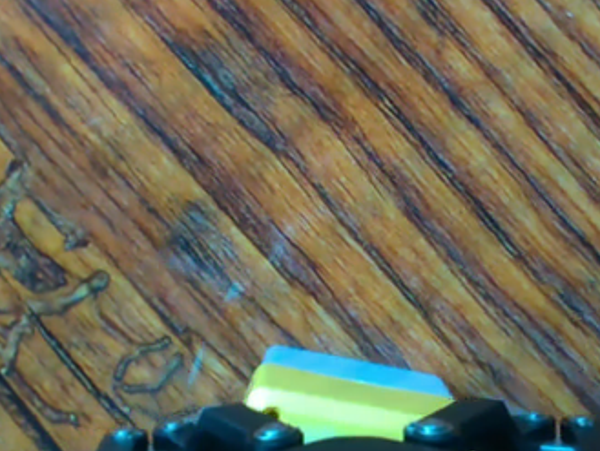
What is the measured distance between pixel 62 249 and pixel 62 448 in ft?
0.263

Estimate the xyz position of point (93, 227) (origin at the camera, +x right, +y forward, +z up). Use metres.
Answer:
(-0.082, 0.337, 0.000)

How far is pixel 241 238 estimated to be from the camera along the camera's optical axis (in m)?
0.332

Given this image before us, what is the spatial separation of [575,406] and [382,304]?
8.7 centimetres

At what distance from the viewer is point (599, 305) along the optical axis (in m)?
0.322

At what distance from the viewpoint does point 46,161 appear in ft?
1.102

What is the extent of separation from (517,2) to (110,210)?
181 millimetres

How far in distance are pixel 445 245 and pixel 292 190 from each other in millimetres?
65

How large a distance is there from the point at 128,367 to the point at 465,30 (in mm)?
190

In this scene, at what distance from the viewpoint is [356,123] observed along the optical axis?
0.324m

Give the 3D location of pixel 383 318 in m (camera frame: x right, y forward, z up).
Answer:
(0.034, 0.330, -0.037)

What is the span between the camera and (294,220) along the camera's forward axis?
33.0cm

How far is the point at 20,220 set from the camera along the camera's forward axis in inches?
13.34

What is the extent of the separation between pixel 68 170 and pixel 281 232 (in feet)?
0.289

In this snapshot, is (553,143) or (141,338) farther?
(141,338)

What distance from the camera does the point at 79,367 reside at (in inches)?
13.51

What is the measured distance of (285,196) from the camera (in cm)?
32.9

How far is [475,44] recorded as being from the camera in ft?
1.039

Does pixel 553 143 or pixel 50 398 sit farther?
pixel 50 398

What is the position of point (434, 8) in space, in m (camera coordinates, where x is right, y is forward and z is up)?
(0.053, 0.317, 0.085)
